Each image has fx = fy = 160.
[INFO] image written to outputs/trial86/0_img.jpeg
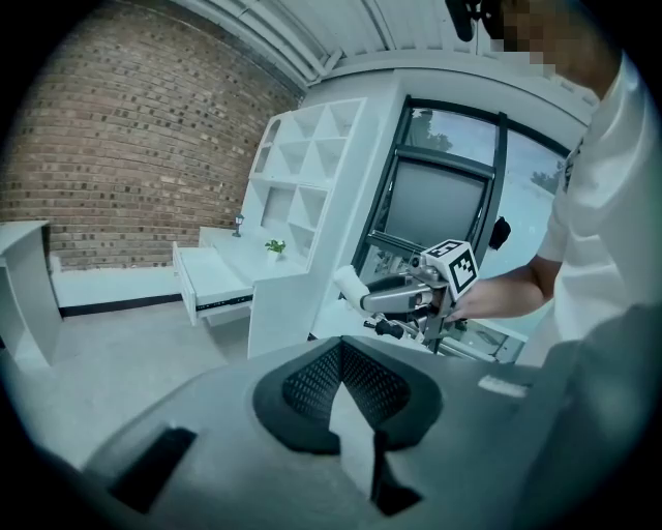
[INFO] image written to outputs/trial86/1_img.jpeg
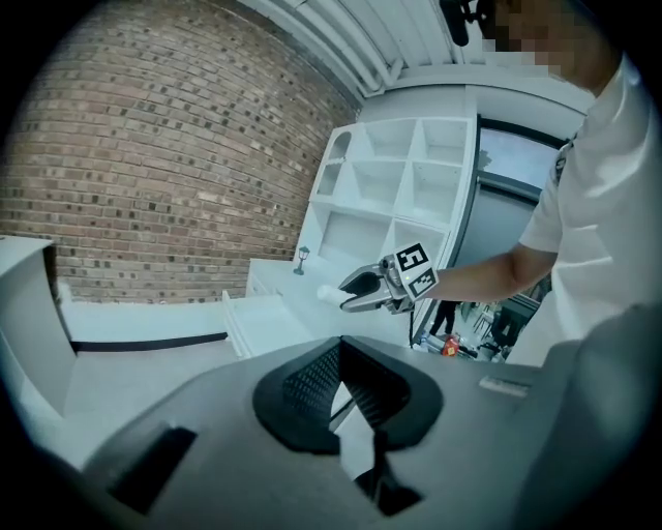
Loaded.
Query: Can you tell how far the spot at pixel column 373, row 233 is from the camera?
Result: 1.16 m
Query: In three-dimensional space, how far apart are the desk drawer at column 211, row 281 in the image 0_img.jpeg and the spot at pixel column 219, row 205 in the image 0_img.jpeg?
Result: 0.97 m
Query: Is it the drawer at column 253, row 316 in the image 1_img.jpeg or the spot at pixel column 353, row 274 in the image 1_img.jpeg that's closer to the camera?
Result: the spot at pixel column 353, row 274 in the image 1_img.jpeg
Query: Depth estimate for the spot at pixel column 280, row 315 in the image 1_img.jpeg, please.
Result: 0.73 m
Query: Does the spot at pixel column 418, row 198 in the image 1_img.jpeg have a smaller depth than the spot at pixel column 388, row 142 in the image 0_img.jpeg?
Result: yes
